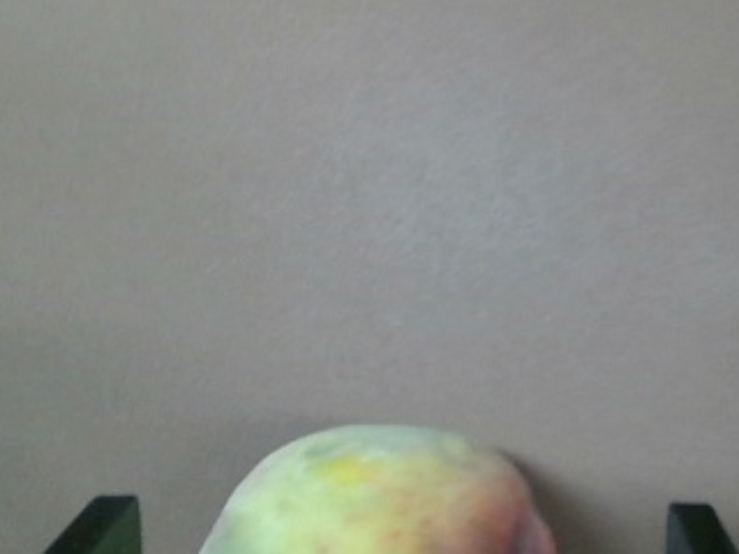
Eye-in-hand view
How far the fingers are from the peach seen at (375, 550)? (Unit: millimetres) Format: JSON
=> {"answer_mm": 12}
